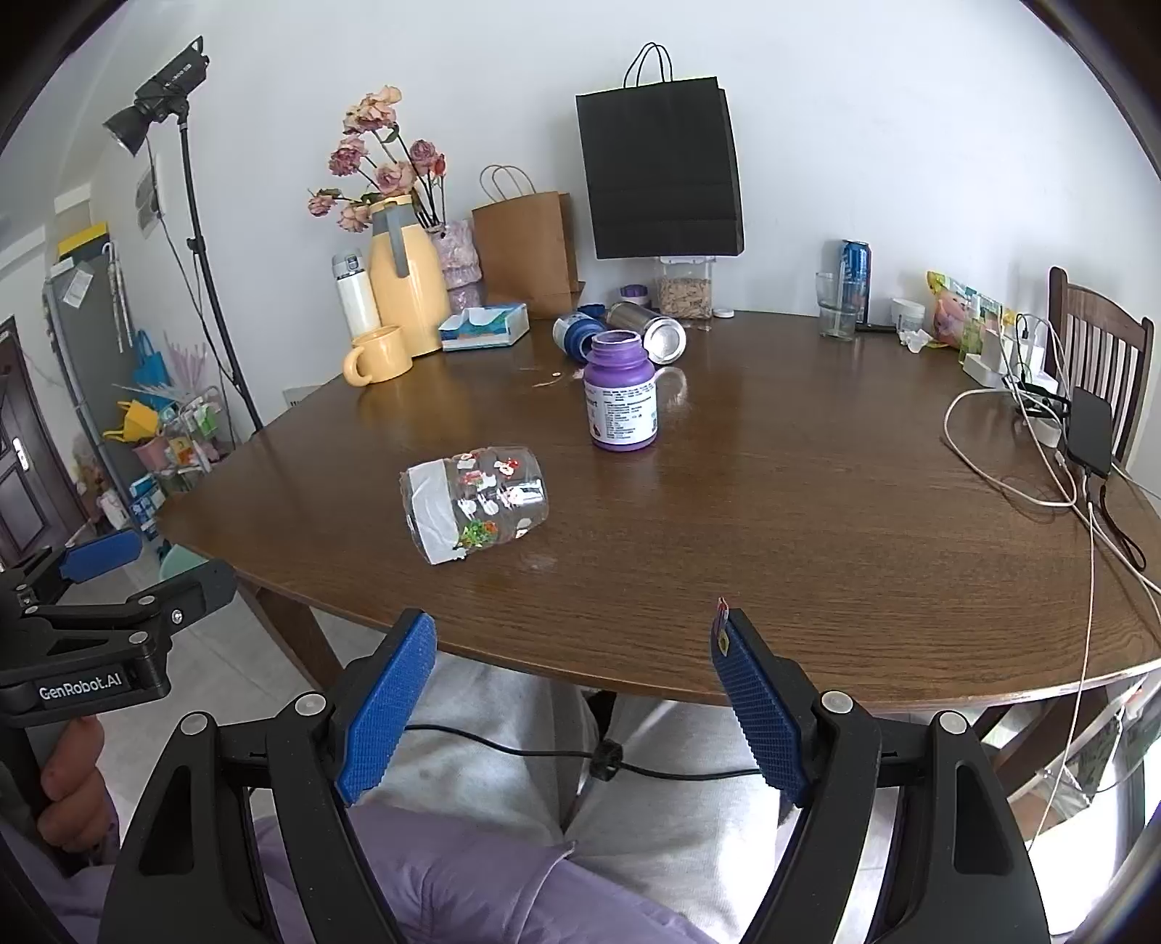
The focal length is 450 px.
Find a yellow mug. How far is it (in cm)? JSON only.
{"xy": [381, 352], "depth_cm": 64.9}
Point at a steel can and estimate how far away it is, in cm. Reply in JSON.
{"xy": [662, 335], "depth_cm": 54.3}
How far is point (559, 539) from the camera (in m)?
0.315
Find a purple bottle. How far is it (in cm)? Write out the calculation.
Position in the image: (618, 375)
Opposite edges: (586, 393), (654, 388)
Apparent span = sqrt((654 - 586)**2 + (393 - 388)**2) = 68 px
Actual span ~ 5.9 cm
Distance from the camera = focal length * actual span / apparent span = 450 * 5.9 / 68 = 39.0 cm
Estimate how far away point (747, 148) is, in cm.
58.9
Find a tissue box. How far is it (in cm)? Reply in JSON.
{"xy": [493, 326], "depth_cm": 69.2}
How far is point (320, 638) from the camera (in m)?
0.664
